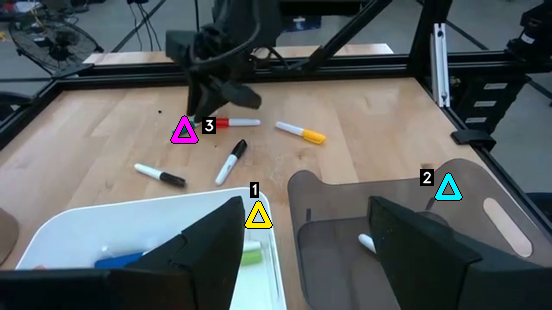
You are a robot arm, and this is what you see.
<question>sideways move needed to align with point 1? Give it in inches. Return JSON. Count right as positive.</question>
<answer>{"right_in": -1.2}</answer>
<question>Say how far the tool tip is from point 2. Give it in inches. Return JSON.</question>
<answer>{"estimate_in": 9.8}</answer>
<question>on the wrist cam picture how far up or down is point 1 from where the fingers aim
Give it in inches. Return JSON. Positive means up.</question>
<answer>{"up_in": -3.4}</answer>
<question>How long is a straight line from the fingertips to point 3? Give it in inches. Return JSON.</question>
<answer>{"estimate_in": 15.0}</answer>
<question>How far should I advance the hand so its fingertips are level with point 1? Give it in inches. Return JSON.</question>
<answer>{"estimate_in": 5.3}</answer>
